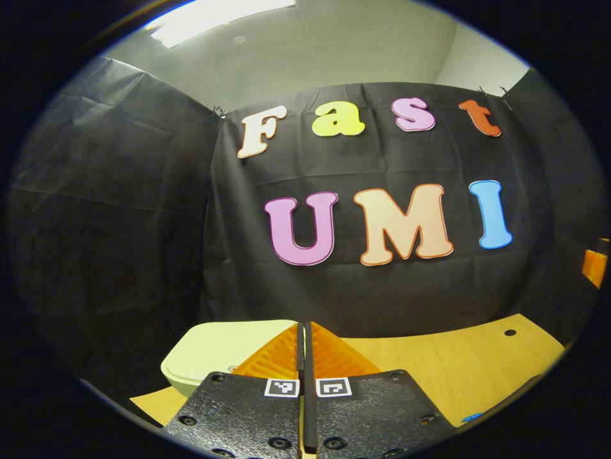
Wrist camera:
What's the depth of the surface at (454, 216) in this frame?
Estimated at 56.3 cm.

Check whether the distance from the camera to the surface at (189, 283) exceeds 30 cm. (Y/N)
Y

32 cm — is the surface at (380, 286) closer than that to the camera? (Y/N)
N

